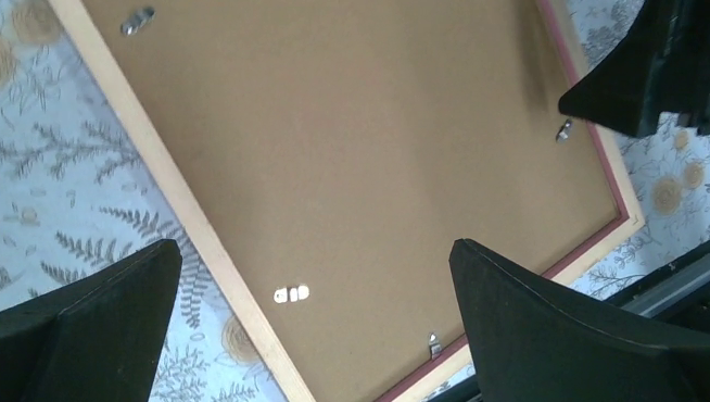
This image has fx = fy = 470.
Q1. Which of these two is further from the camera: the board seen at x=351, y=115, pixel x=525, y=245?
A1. pixel x=525, y=245

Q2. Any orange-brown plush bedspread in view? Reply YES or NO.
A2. NO

